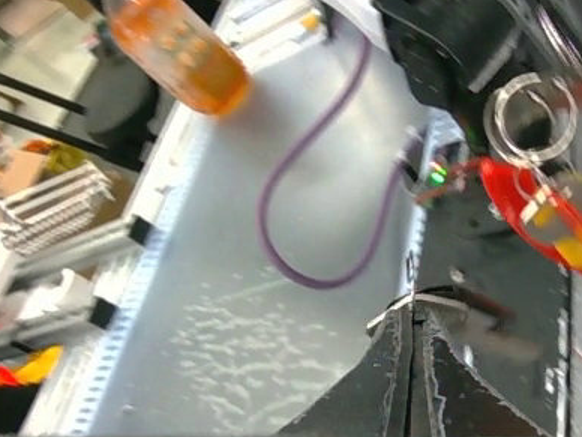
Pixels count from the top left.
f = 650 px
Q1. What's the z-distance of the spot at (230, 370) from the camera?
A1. 54.7 cm.

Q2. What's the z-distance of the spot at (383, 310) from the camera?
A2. 46.5 cm.

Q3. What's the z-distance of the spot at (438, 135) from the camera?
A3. 53.7 cm.

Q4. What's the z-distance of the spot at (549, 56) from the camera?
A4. 17.1 cm.

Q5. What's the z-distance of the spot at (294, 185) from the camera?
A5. 64.5 cm.

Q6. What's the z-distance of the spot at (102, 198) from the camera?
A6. 277.4 cm.

